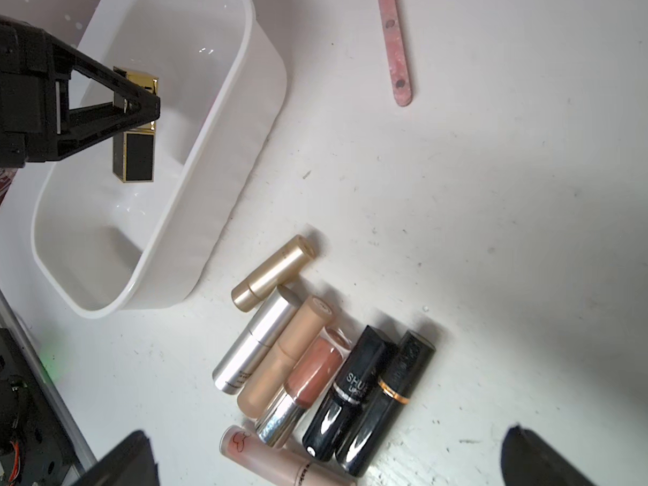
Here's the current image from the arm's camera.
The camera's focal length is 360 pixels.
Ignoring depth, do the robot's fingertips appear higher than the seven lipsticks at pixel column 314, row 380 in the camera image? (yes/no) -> no
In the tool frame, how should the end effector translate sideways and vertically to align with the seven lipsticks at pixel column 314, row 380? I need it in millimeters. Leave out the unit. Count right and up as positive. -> [-10, -77]
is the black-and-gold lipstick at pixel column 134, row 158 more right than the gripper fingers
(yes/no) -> no
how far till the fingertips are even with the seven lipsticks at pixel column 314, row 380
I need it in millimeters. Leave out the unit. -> 96
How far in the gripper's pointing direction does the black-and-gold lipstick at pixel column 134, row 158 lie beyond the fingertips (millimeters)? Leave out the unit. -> 203
